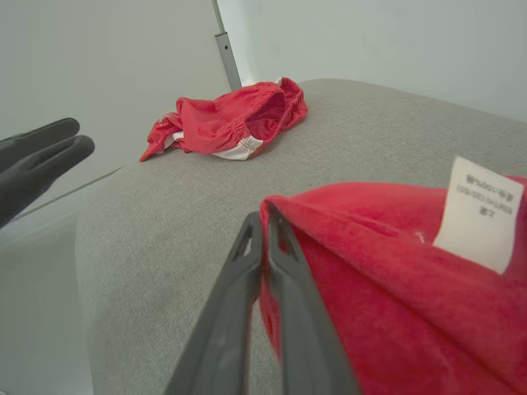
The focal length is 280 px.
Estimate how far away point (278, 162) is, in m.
0.311
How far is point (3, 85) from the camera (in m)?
0.728
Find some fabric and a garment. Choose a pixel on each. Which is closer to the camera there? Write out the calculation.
Fabric: at (148, 263), depth ~ 26.6 cm
Garment: at (226, 127), depth ~ 32.7 cm
Compare the depths: 26.6 < 32.7
Closer to the camera: fabric
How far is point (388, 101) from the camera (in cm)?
35.4
